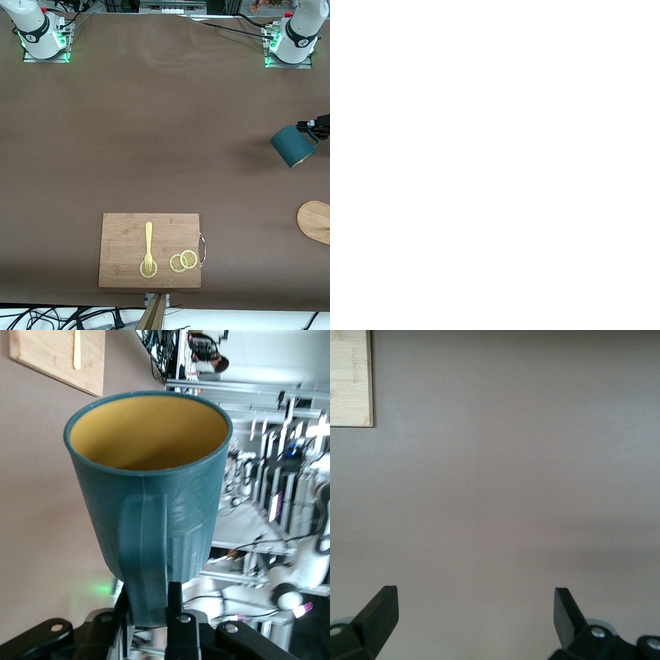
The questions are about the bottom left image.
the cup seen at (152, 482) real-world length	11 cm
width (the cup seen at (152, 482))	7 cm
